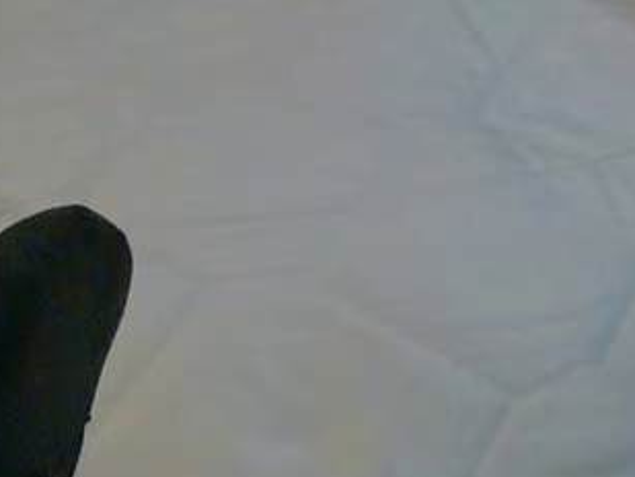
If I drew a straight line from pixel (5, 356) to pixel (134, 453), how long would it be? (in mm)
Around 246 millimetres, point to point.

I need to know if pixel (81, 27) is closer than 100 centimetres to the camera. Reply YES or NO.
YES.

